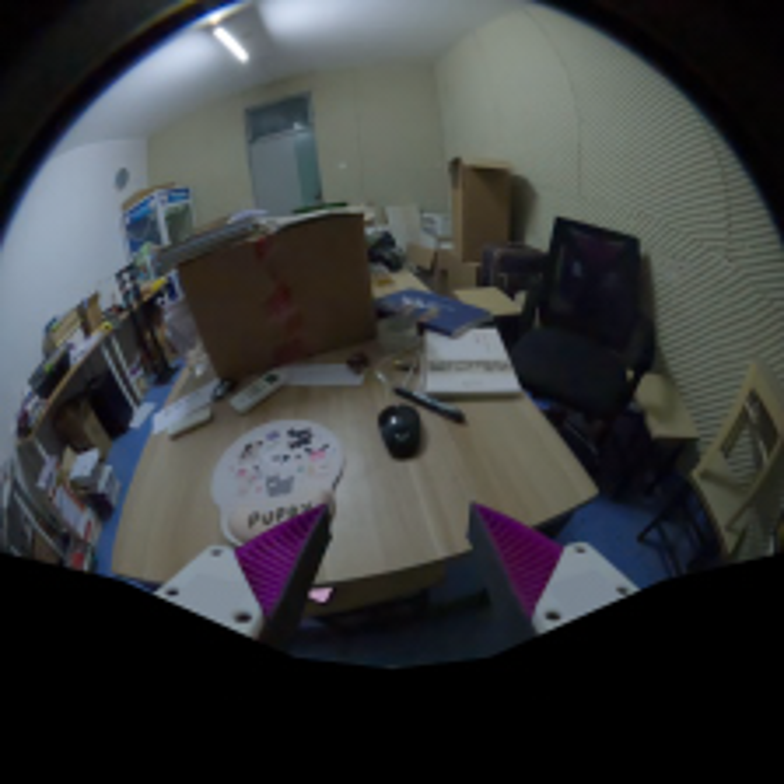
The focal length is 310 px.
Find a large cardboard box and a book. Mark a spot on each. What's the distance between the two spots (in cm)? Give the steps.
Large cardboard box: at (295, 292), depth ≈ 61.5 cm
Book: at (474, 362), depth ≈ 60.3 cm
Difference in the image plane ≈ 40.5 cm
Depth difference = 61.5 - 60.3 = 1.2 cm
Total distance = sqrt(difference in the image plane^2 + depth difference^2) = sqrt(40.5^2 + 1.2^2) = 40.5 cm
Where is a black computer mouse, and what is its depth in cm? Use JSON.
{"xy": [400, 428], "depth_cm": 45.2}
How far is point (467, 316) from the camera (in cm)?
76.2
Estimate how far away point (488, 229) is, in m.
1.97
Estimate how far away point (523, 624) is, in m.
0.06
